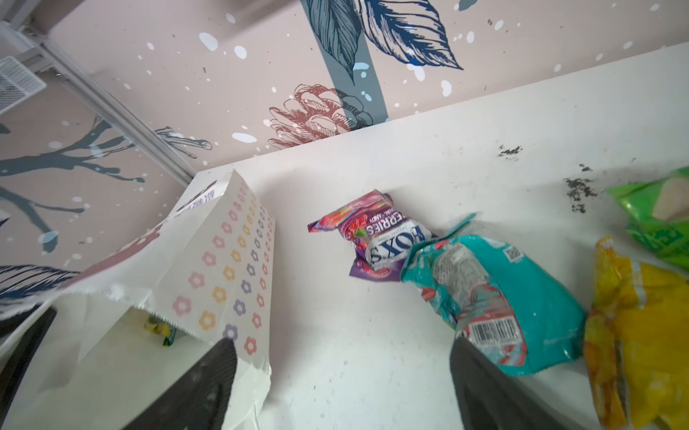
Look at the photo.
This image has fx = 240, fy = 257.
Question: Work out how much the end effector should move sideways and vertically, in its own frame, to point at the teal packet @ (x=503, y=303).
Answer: Right 130 mm and down 62 mm

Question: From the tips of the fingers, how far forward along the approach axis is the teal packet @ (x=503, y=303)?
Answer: 84 mm

